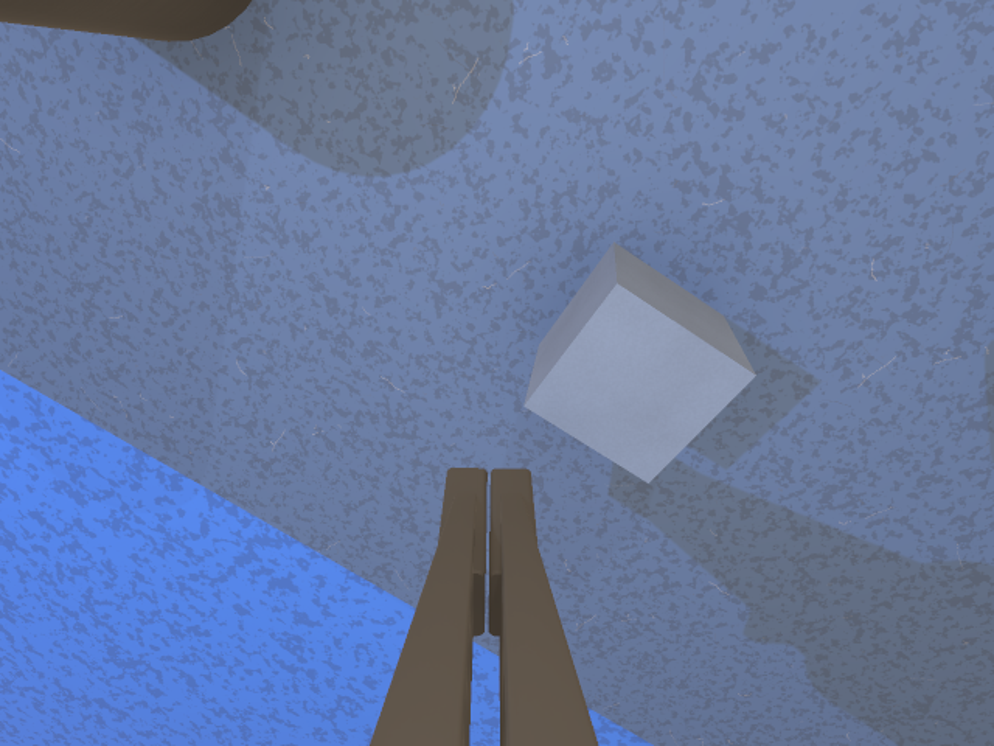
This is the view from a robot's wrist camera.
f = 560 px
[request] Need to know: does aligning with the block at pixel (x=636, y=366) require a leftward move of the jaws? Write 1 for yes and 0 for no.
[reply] 0
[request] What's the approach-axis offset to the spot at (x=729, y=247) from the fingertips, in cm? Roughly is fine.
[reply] ~5 cm
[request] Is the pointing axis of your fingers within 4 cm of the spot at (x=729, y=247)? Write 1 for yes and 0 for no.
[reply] 0
